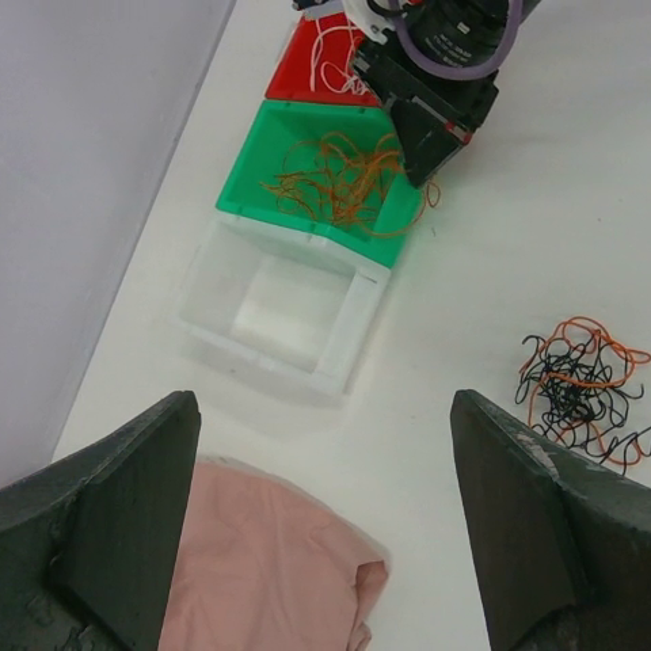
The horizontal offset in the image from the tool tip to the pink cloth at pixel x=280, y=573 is 3.9 centimetres to the left.
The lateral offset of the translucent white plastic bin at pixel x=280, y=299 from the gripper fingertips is 4.7 centimetres to the left.
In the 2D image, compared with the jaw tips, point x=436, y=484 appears lower.
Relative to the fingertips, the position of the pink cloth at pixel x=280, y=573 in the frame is lower.
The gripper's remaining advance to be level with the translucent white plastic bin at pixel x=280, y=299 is 32.0 centimetres.
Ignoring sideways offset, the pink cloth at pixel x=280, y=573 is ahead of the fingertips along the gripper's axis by 7.1 centimetres.
